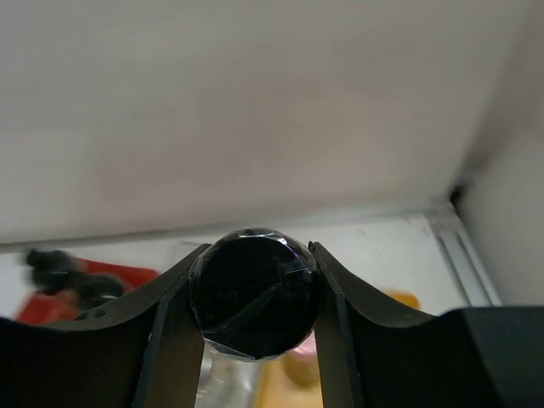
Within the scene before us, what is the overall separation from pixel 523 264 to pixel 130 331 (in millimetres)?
551

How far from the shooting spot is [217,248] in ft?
0.366

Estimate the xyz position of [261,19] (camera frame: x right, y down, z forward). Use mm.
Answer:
(-13, -195, 348)

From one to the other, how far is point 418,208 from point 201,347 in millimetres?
544

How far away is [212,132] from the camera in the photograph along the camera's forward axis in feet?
1.479

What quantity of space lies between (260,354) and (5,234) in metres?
0.670

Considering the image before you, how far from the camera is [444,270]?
496 millimetres

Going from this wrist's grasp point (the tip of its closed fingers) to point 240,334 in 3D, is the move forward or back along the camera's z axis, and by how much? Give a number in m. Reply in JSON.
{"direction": "back", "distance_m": 0.045}

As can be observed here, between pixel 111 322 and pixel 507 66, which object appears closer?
pixel 111 322

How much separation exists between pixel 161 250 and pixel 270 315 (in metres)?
0.500

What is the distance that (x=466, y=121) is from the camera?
0.463m

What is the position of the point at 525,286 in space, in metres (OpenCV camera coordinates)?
(0.347, 0.111, 0.457)

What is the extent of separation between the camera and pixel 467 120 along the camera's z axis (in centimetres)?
46.2

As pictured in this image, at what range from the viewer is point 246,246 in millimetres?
111

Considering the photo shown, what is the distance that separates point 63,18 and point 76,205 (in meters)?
0.298

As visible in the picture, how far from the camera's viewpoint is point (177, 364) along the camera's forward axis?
9.0 cm

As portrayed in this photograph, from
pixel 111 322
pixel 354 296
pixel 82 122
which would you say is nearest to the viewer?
pixel 111 322

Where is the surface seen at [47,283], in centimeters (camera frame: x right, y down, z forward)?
(-28.4, 9.7, 41.7)

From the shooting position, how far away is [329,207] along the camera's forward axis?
1.914 ft

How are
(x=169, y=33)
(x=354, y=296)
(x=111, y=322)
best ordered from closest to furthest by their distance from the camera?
(x=111, y=322)
(x=354, y=296)
(x=169, y=33)

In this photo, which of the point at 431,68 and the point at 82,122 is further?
the point at 82,122

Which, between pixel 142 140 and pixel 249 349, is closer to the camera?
pixel 249 349

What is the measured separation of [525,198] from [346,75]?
302 mm

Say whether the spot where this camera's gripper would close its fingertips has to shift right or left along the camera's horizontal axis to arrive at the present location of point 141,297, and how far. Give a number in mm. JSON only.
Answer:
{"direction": "left", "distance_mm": 29}

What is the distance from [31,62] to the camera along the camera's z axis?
36.4cm

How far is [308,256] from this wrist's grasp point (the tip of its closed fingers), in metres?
0.039

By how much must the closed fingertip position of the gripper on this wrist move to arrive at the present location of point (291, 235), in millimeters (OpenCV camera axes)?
(36, 28, 414)
